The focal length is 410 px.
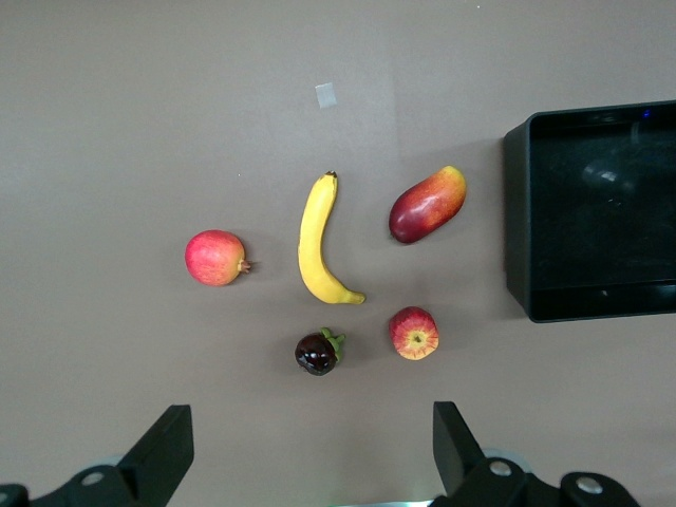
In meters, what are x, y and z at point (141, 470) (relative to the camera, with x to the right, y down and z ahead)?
(-0.056, 0.060, 0.114)

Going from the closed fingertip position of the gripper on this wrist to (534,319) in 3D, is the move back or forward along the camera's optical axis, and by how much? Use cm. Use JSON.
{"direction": "forward", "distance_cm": 33.1}

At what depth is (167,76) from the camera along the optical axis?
1.827ft

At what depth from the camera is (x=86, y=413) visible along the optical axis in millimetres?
652

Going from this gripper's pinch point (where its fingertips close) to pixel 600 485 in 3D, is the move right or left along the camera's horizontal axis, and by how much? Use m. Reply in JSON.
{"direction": "right", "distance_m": 0.070}

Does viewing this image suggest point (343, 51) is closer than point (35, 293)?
Yes

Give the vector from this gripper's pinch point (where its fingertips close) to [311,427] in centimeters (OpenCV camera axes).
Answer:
(-3.7, 20.5, 48.0)

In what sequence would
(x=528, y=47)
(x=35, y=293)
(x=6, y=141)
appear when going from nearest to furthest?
(x=528, y=47), (x=6, y=141), (x=35, y=293)

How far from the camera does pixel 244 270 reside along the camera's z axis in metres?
0.571

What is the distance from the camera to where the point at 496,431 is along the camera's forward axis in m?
0.635

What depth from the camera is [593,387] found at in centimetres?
61.8

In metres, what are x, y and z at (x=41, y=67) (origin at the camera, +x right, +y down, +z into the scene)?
(-0.412, -0.263, 0.559)

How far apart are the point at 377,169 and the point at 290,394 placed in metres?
0.365

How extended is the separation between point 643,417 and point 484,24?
0.624 meters

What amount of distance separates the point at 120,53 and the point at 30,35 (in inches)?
4.85

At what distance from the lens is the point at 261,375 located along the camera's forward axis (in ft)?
2.071

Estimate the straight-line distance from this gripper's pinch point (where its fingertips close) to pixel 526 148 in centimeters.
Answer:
42.7

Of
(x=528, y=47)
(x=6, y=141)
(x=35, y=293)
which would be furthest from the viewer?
(x=35, y=293)

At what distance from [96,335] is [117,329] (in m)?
0.036

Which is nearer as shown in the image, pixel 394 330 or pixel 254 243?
pixel 394 330

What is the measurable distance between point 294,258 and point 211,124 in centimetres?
21.9

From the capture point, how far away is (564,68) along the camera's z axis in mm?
541

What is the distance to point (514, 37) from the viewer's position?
536mm

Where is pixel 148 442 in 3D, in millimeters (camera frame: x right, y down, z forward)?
(-57, 54, 119)

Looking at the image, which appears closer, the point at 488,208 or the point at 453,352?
the point at 488,208

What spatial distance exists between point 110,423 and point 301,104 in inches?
22.85

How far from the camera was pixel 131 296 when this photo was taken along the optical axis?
615mm
